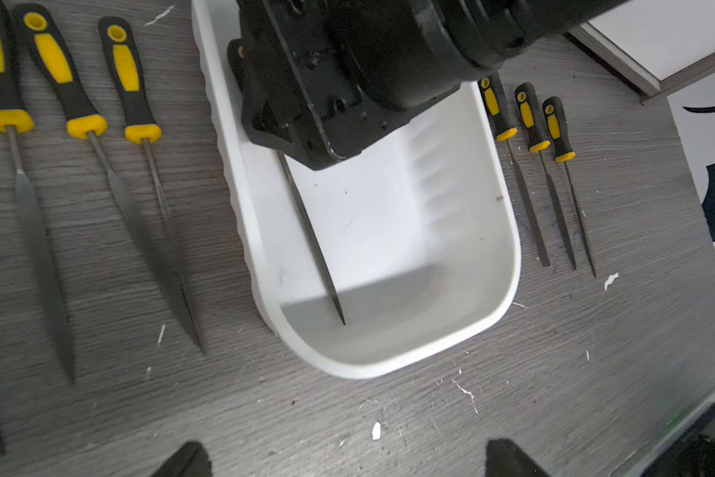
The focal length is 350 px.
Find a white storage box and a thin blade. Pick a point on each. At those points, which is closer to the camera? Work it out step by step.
White storage box: pixel (410, 213), depth ≈ 26.0 cm
Thin blade: pixel (34, 230), depth ≈ 16.3 cm
Compare the depths: 16.3 < 26.0
Closer: thin blade
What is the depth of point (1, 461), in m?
0.145
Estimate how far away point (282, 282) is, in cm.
20.6
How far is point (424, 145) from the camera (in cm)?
25.7
